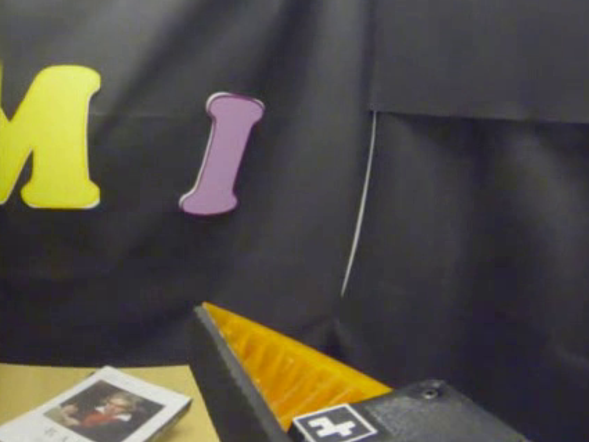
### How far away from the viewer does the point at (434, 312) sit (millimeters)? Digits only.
915

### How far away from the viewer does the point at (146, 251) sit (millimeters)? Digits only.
903

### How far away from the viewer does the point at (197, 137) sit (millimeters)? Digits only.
868

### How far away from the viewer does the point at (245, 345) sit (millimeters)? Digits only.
132

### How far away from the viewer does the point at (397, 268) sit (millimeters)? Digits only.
998

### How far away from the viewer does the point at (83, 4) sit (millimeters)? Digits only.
683

